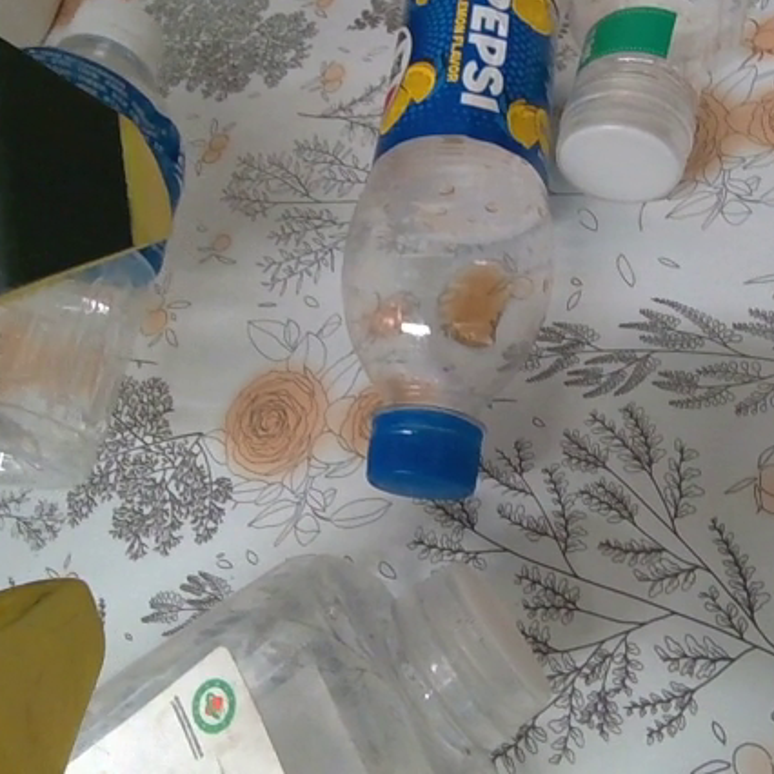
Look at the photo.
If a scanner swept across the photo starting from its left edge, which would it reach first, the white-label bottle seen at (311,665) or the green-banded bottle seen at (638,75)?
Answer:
the white-label bottle
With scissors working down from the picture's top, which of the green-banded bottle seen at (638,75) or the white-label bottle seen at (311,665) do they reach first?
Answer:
the green-banded bottle
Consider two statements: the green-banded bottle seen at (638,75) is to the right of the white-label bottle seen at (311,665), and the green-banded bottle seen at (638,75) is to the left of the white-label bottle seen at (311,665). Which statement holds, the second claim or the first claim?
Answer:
the first claim
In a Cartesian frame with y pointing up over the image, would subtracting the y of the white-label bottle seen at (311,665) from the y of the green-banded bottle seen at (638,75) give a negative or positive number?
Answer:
positive
